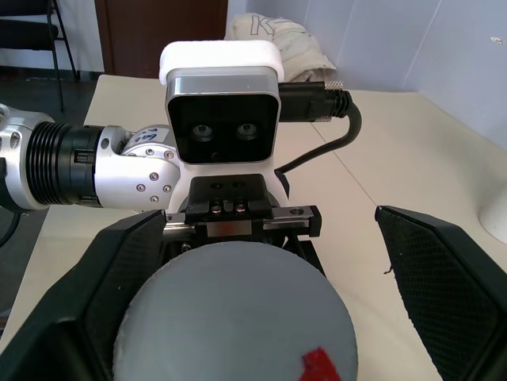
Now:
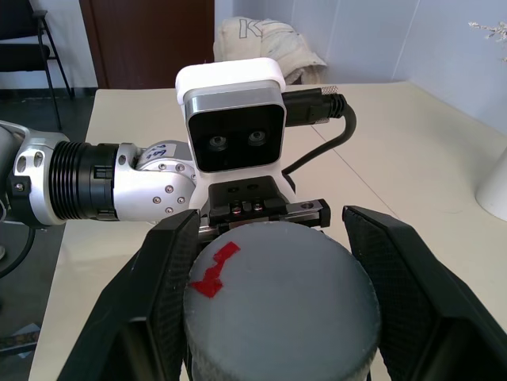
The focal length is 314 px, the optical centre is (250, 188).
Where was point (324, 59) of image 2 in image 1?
[334, 63]
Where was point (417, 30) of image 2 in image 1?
[432, 41]
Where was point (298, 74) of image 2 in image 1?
[306, 76]
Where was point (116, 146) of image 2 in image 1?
[101, 129]
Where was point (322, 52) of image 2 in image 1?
[332, 57]
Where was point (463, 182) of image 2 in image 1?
[467, 201]
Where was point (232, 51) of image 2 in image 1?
hidden
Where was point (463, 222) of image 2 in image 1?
hidden
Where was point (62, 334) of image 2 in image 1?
hidden
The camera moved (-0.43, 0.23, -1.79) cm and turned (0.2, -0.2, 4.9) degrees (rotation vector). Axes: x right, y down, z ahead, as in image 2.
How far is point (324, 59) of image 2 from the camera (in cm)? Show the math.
Match in image 1: (334, 63)
Lens distortion: small
Corrected for the turn = (334, 63) rotated by (-0.2, 0.2, -4.9) degrees = (324, 57)
Shift in y = 57 − 59 = -2 px, too small to triangulate
Estimated depth ≈ 114.7 cm
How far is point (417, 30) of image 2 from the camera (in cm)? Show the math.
Match in image 1: (432, 41)
Lens distortion: small
Corrected for the turn = (432, 41) rotated by (-0.2, 0.2, -4.9) degrees = (420, 27)
Shift in x = 420 − 417 = 3 px, too small to triangulate
Estimated depth ≈ 77.5 cm
